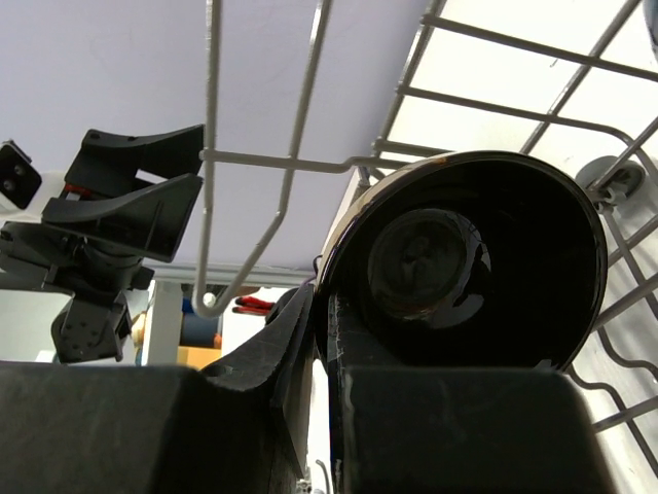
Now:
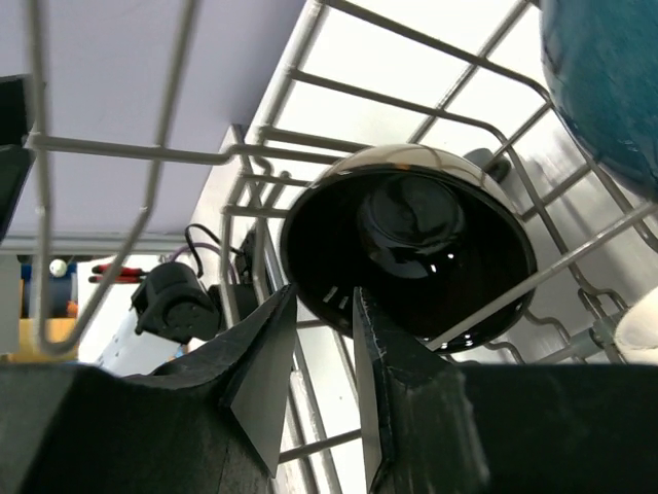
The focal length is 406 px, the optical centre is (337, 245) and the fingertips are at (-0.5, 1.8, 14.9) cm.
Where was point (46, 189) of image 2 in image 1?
[209, 194]
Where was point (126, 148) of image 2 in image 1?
[269, 159]
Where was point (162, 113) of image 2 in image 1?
[296, 128]
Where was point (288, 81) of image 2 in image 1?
[400, 97]
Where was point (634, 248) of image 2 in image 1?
out of view
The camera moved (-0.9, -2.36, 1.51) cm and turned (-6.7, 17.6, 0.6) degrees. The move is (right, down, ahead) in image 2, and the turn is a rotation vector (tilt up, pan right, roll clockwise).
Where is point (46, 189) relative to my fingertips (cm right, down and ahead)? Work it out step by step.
Same point in image 1: (209, 194)
Lens distortion: small
With the camera's turn undone = (209, 194) rotated by (6.7, -17.6, -0.6) degrees = (45, 134)
Disparity in y = 134 - 189 = -55 px
Pixels from centre = 134 - 245 = -111 px
Depth = (focal length × move down - pixels from centre × move ahead) / disparity = (406 × (-2.36) - (-111) × 1.51) / (-55) = (-958.16 - (-167.61)) / (-55) = -790.55 / (-55) = 14.4 cm
Right of the camera = (x - centre x) × depth / focal length = (46 - 337) × 14.4 / 406 = -10.3 cm
Down from the camera = (y - centre y) × depth / focal length = (189 - 245) × 14.4 / 406 = -2.0 cm
From the fingertips = (right, down, depth) - fingertips = (-10.3, -2.0, 14.4) - (-0.5, 1.8, 14.9) = (-9.8, -3.8, -0.5) cm
Is that point where the fingertips would close? no
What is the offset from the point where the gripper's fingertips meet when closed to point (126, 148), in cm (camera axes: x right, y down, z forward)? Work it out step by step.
Same point in image 1: (269, 159)
Lens distortion: small
With the camera's turn undone = (269, 159) rotated by (6.7, -17.6, -0.6) degrees = (123, 96)
Disparity in y = 96 - 148 = -52 px
Pixels from centre = 96 - 245 = -149 px
Depth = (focal length × move down - pixels from centre × move ahead) / disparity = (406 × (-2.36) - (-149) × 1.51) / (-52) = (-958.16 - (-224.99)) / (-52) = -733.17 / (-52) = 14.1 cm
Right of the camera = (x - centre x) × depth / focal length = (126 - 337) × 14.1 / 406 = -7.3 cm
Down from the camera = (y - centre y) × depth / focal length = (148 - 245) × 14.1 / 406 = -3.4 cm
From the fingertips = (right, down, depth) - fingertips = (-7.3, -3.4, 14.1) - (-0.5, 1.8, 14.9) = (-6.8, -5.2, -0.8) cm
Is that point where the fingertips would close? no
